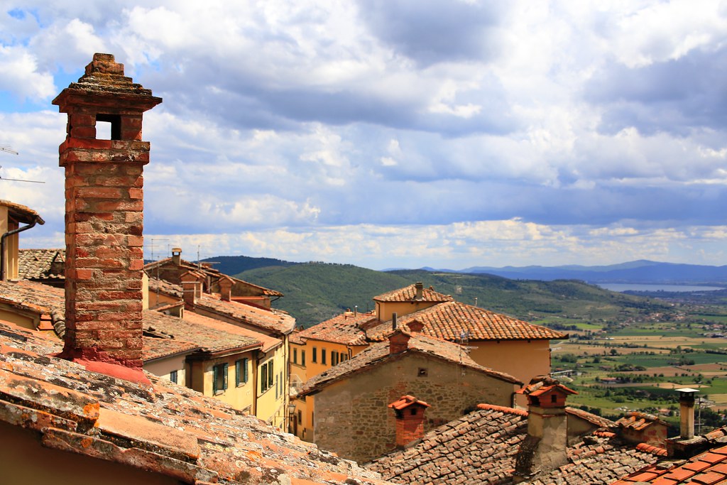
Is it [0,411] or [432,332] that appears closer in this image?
[0,411]

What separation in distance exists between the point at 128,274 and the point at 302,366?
2141 inches

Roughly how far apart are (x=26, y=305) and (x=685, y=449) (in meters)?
14.3

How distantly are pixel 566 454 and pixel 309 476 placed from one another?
1248 cm

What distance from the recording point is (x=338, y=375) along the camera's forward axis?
22.7m

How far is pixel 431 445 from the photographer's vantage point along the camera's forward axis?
20.7 m

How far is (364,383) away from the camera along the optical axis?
74.9 feet

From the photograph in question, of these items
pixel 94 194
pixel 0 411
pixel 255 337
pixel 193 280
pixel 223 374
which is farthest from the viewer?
pixel 193 280

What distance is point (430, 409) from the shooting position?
22281mm

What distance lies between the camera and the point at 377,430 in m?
22.5

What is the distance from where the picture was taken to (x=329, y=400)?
74.8 feet

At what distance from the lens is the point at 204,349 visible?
27859 mm

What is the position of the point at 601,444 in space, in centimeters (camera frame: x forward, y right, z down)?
(1753, 569, 483)

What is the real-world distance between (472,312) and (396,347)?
47.2ft

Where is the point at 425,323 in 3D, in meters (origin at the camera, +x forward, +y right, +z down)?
(35.53, 3.01, 3.92)

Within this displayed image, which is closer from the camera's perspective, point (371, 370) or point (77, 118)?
point (77, 118)

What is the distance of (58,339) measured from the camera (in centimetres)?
1420

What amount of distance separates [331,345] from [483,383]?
30771 millimetres

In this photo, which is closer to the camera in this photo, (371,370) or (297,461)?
(297,461)

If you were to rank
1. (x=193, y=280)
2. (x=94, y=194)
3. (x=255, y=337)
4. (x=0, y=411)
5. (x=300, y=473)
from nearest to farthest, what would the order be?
(x=0, y=411) → (x=300, y=473) → (x=94, y=194) → (x=255, y=337) → (x=193, y=280)

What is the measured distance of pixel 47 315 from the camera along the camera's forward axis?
17109 millimetres

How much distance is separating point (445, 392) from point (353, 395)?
2.86 meters

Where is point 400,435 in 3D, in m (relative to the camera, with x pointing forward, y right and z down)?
(21.17, 1.05, 5.57)
